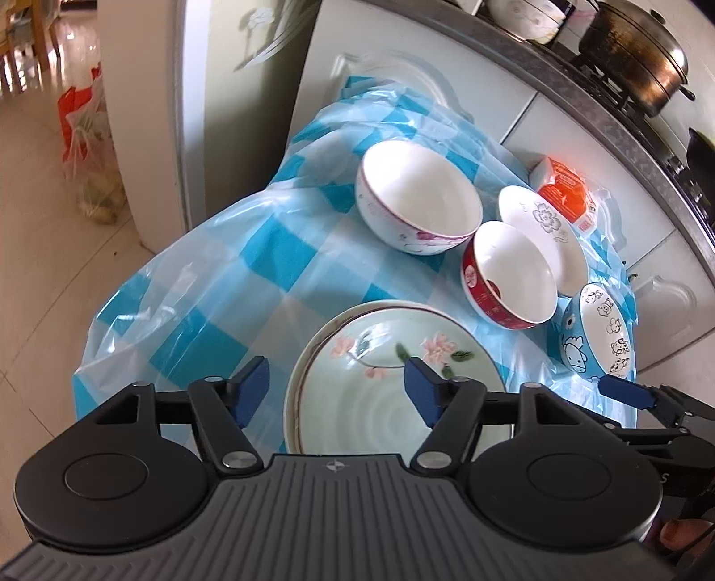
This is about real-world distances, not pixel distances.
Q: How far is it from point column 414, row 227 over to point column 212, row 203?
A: approximately 0.570m
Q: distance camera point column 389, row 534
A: approximately 0.043m
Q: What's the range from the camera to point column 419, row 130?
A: approximately 0.451m
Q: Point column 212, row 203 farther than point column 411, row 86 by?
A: approximately 0.190m
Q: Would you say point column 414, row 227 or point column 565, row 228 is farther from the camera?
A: point column 565, row 228
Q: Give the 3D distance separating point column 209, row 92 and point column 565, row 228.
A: approximately 0.629m
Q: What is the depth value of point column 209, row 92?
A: approximately 0.473m
